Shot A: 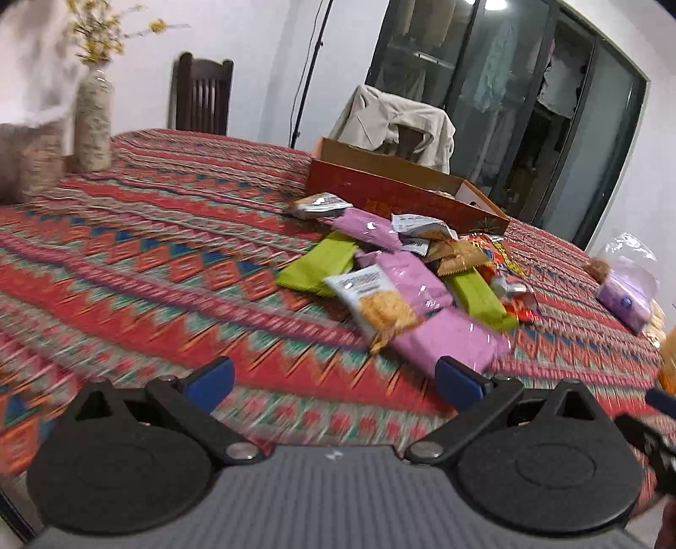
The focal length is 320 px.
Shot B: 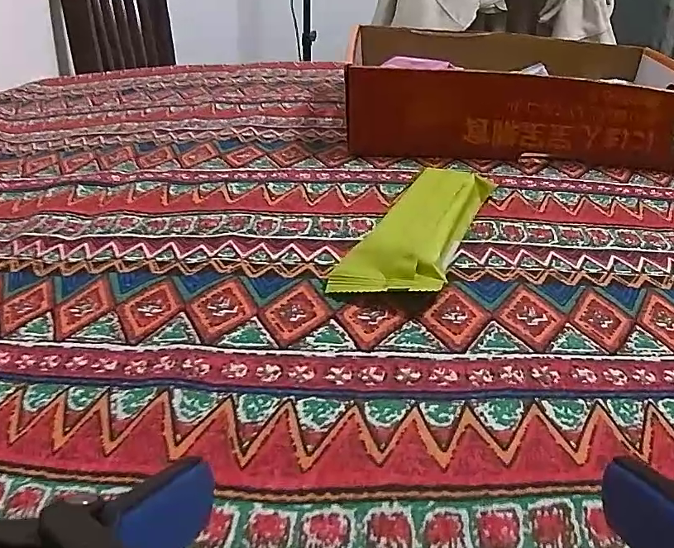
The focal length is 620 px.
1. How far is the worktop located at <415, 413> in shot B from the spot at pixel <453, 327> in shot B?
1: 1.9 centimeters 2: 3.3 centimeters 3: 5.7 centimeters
3
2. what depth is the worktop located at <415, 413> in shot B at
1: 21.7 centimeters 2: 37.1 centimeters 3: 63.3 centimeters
1
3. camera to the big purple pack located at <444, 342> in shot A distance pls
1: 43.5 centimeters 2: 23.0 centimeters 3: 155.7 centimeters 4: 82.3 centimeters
2
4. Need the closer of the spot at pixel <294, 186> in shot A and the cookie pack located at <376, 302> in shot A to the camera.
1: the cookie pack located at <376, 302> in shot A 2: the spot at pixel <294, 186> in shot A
1
